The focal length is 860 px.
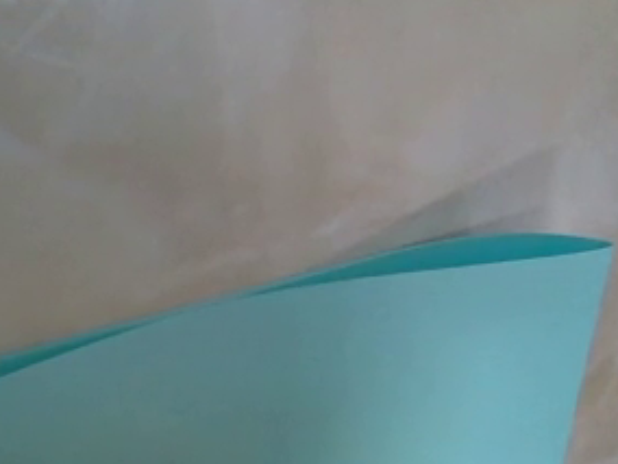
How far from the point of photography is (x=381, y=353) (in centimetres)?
9.6

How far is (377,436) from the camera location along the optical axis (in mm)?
100

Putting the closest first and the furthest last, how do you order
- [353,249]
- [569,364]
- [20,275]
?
[20,275], [353,249], [569,364]

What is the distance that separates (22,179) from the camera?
0.07 meters

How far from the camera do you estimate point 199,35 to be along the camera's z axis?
0.07 m

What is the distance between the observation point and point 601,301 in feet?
0.40

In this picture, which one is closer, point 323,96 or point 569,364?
point 323,96

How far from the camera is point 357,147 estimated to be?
86mm

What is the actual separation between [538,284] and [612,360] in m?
0.03

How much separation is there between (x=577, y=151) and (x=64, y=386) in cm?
7.0

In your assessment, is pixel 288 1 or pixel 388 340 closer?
pixel 288 1

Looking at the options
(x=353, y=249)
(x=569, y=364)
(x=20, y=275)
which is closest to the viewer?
(x=20, y=275)

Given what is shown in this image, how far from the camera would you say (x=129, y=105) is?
0.226 feet

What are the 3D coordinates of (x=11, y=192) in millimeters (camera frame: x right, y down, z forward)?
(-23, -3, 65)

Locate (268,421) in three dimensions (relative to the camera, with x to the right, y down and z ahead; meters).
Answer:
(-0.004, 0.020, 0.089)

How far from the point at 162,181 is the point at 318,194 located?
18 millimetres

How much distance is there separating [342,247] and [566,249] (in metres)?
0.04

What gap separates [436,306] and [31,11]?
57 millimetres

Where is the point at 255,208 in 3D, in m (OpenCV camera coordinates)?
(-0.005, -0.002, 0.080)

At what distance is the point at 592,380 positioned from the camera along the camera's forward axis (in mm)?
127

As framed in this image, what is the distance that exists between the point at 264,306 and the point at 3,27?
0.04 meters

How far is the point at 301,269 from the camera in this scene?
0.09m

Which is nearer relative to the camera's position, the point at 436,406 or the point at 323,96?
the point at 323,96
